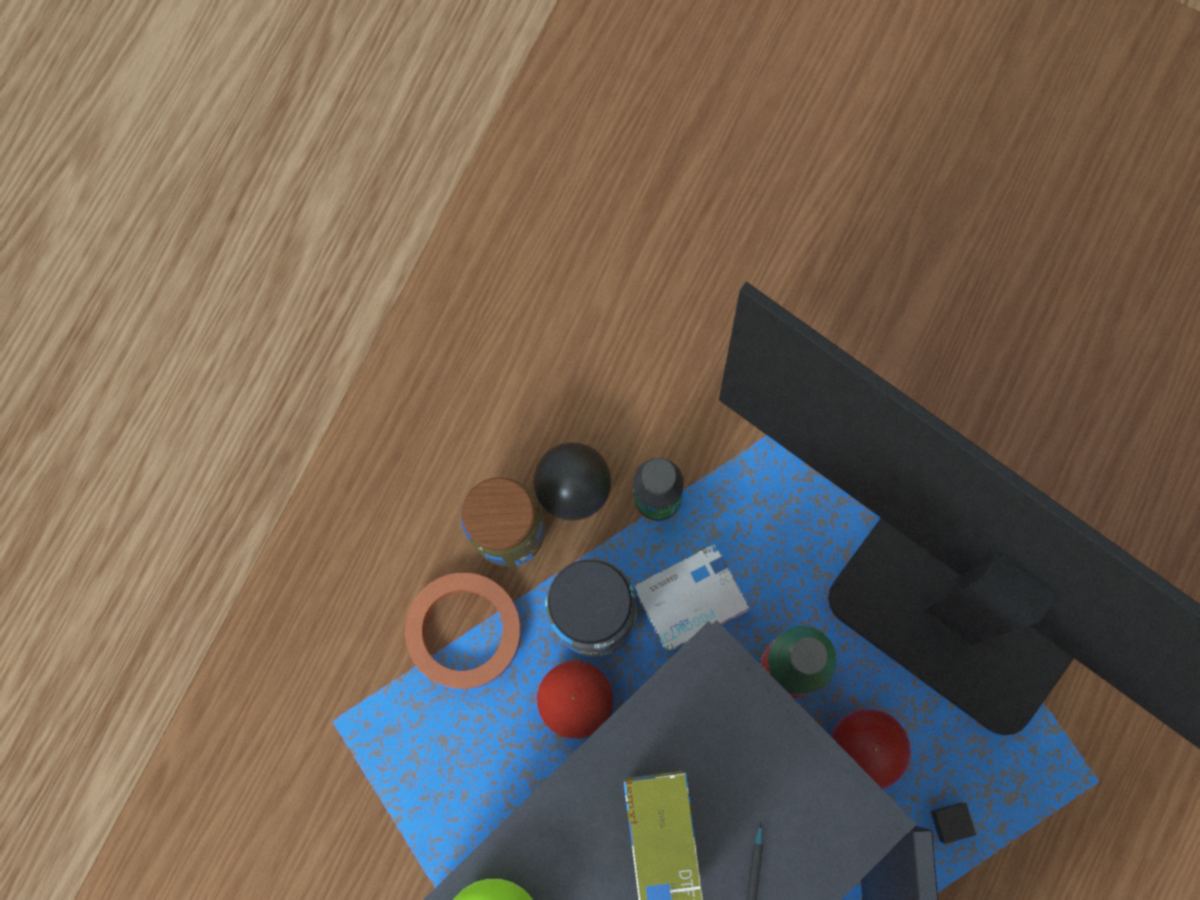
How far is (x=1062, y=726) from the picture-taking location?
1543mm

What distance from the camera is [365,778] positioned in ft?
5.09

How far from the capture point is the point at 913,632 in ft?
5.09

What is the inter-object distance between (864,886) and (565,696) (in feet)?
1.04

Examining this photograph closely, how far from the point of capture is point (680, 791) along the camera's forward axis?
1.04 meters

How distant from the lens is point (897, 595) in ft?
5.11

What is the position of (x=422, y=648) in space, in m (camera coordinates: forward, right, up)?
(1.549, -0.166, -0.185)

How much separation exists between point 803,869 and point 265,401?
4.345 ft

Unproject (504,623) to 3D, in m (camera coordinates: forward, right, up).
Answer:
(1.551, -0.089, -0.162)

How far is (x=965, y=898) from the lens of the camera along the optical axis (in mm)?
1517

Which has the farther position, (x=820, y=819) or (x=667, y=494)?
(x=667, y=494)

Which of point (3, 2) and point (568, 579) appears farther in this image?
point (3, 2)

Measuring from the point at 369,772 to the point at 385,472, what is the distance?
285 millimetres

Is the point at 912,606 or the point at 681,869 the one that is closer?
the point at 681,869

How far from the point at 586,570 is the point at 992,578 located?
34.8 centimetres

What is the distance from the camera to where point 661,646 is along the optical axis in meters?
1.57

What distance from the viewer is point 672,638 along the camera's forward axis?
5.047 ft
